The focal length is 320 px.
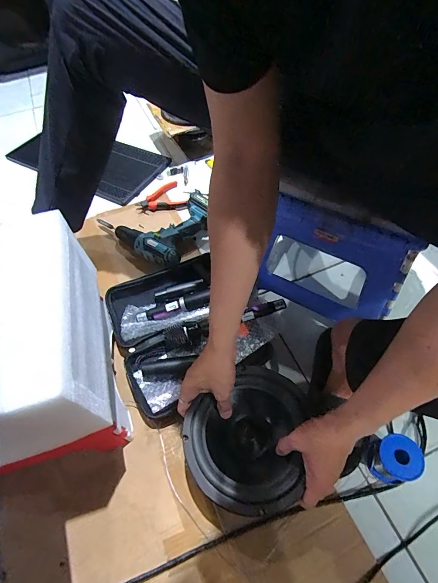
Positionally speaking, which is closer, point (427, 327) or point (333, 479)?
point (427, 327)

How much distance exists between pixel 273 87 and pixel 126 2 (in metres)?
0.272

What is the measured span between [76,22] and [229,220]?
376mm

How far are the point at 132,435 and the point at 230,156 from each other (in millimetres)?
496

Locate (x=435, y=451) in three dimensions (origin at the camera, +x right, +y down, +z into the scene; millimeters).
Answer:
(366, 272, 538)

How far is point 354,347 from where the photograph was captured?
509mm

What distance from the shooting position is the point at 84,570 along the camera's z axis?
0.470 m

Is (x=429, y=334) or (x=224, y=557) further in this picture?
(x=224, y=557)

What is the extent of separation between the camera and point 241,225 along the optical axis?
16.09 inches

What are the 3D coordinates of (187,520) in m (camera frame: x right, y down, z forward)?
(-0.050, 0.361, 0.500)

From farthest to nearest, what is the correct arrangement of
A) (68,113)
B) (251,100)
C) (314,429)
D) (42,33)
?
(42,33) → (68,113) → (314,429) → (251,100)

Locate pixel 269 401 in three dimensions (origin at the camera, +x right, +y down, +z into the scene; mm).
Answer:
(83, 181, 525)

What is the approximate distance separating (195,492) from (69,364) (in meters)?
0.317

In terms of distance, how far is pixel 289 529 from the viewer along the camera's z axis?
0.484 metres

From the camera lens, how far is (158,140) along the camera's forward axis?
111.4cm

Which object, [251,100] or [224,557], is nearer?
[251,100]

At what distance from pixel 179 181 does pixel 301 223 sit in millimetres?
554

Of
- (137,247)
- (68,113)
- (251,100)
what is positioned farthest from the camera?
(137,247)

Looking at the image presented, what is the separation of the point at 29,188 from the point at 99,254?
35.79 inches

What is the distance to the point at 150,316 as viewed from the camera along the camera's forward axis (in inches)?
26.21

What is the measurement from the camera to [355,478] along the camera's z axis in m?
0.518

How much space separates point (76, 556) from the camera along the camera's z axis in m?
0.478

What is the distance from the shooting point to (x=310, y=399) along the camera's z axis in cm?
55.1
